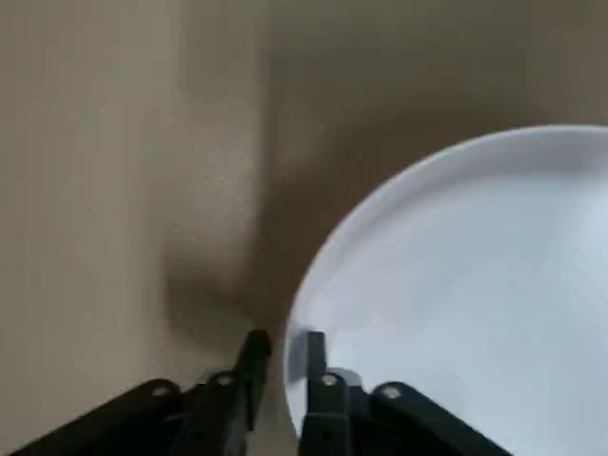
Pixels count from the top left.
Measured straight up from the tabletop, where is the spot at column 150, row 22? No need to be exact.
0 centimetres
